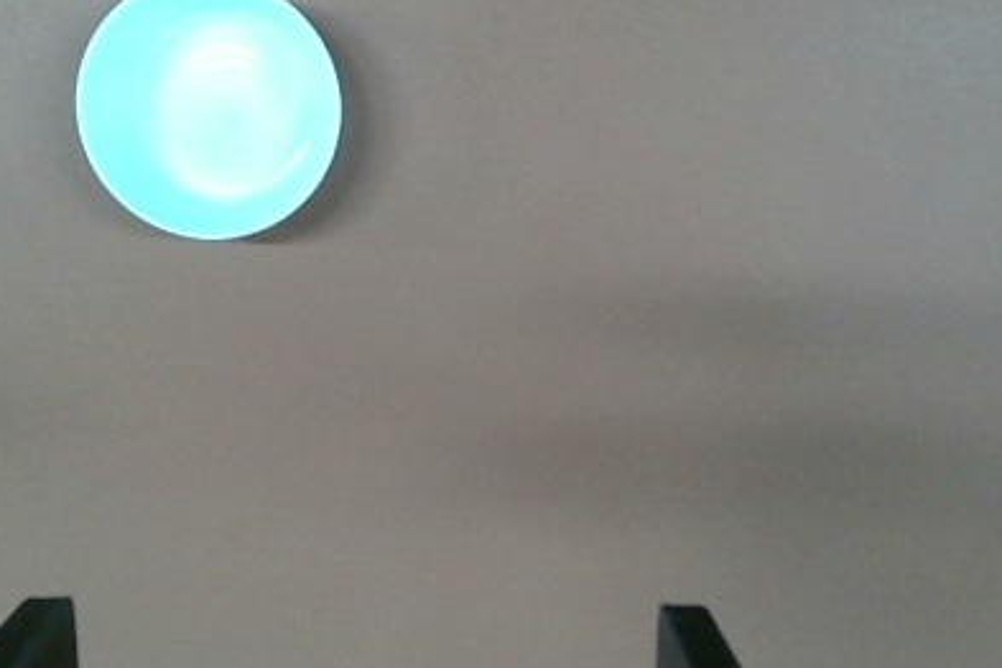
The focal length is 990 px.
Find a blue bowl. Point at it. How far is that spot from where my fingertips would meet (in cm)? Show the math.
Where the fingertips would meet: pixel (377, 625), depth ≈ 16.4 cm
Blue bowl: pixel (210, 108), depth ≈ 48.4 cm
Forward = object depth - fingertip depth = 48.4 - 16.4 = 32.0 cm
Right of the fingertips ≈ -10.3 cm
Down from the fingertips ≈ -13.7 cm
Total distance = √(forward² + right² + down²) = √(32.0² + (-10.3)² + (-13.7)²) = 36.3 cm
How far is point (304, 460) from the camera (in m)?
0.52
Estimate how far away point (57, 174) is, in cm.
49.6
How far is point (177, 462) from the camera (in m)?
0.52
